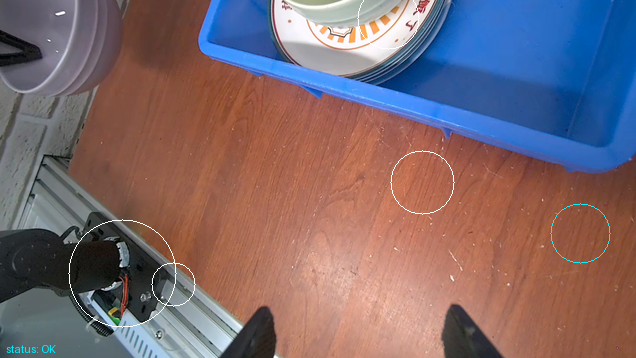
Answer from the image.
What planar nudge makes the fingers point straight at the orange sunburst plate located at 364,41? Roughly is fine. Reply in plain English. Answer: Just 1 centimeter to the right and 5 centimeters up.
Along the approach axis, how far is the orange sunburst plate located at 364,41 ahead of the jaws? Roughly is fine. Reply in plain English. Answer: Around 26 centimeters to go.
